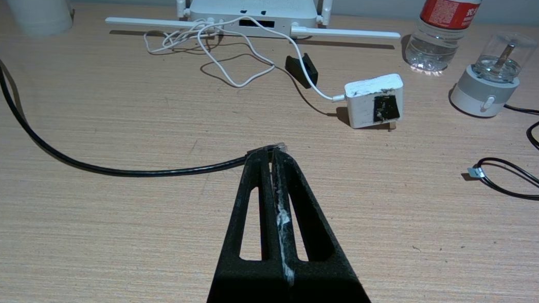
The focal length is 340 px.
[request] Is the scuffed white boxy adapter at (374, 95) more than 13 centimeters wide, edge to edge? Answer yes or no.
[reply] No.
